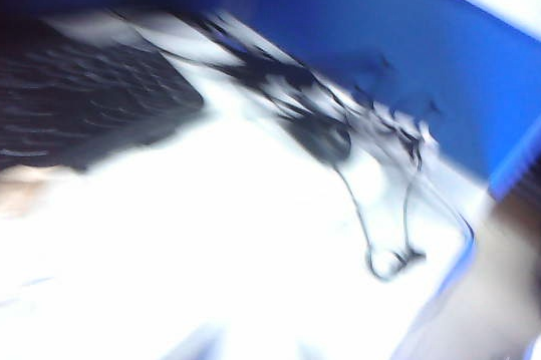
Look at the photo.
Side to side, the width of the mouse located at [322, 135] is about 2.0 inches.
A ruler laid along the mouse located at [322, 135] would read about 3.0 inches.
